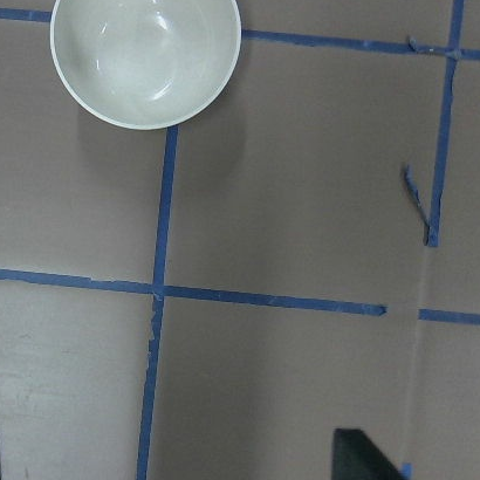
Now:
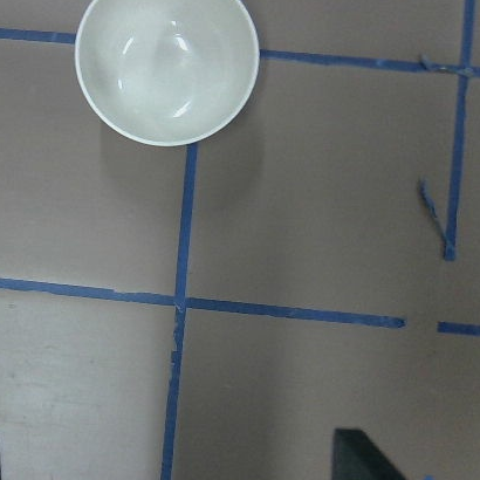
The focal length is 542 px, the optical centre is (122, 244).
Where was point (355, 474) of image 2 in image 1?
on the gripper
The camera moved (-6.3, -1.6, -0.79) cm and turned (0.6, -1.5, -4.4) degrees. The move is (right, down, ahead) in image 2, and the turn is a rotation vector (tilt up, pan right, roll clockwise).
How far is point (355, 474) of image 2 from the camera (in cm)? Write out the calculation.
In image 1: it moves with the camera, so can't triangulate
Depth by eye ≈ 13.1 cm
